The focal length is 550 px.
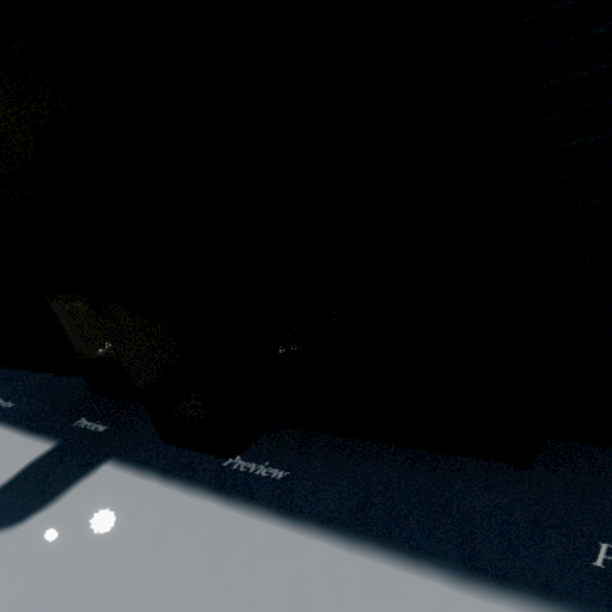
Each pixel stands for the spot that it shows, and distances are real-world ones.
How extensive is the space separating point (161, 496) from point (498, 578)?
2472mm

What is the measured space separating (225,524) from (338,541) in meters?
0.83

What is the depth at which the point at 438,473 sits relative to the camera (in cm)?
334

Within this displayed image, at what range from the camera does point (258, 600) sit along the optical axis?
278 cm

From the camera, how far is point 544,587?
7.97 ft

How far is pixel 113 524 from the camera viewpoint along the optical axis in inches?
138

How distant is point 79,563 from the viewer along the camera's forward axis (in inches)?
137

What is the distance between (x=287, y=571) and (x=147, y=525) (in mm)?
1273

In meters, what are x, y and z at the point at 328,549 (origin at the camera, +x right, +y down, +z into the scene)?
(0.12, 1.41, 2.98)

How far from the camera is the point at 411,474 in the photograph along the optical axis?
3385 millimetres

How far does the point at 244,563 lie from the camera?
307 cm

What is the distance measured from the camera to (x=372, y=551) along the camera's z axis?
9.46 ft

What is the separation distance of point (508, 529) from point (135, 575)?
2242mm

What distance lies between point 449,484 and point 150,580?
1915mm

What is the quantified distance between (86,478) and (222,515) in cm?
176

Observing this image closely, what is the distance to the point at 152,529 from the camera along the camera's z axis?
142 inches

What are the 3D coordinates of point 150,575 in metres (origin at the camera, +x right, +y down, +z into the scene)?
(-0.98, 1.71, 3.18)

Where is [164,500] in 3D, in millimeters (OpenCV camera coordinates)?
(-1081, 1494, 3899)
